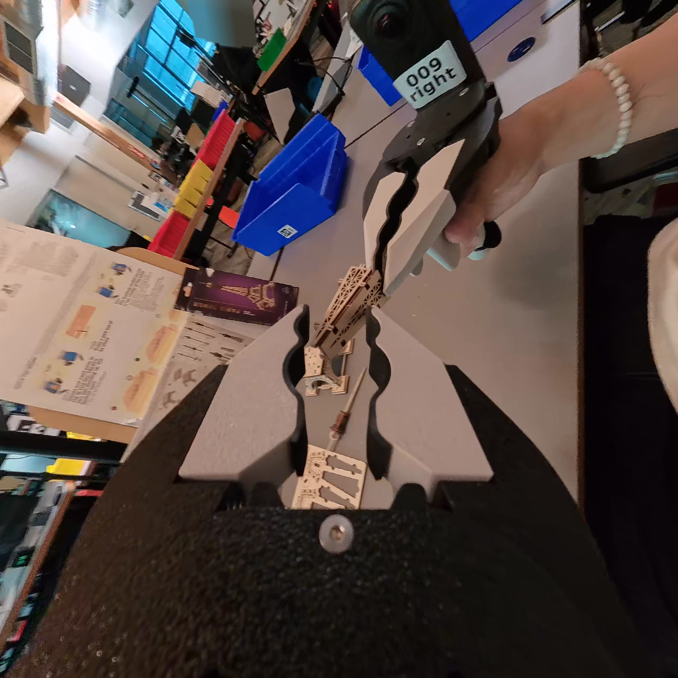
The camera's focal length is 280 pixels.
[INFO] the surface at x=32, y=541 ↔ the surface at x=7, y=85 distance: 675 cm.
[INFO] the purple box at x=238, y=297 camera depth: 55 cm.
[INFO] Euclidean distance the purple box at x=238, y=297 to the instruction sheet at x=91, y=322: 25 cm.
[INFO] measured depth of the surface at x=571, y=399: 22 cm.
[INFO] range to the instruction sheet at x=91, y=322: 50 cm.
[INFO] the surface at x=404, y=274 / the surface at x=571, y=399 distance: 18 cm.
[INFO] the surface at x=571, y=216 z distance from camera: 27 cm.
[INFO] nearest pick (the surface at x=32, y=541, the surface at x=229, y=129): The surface at x=32, y=541.
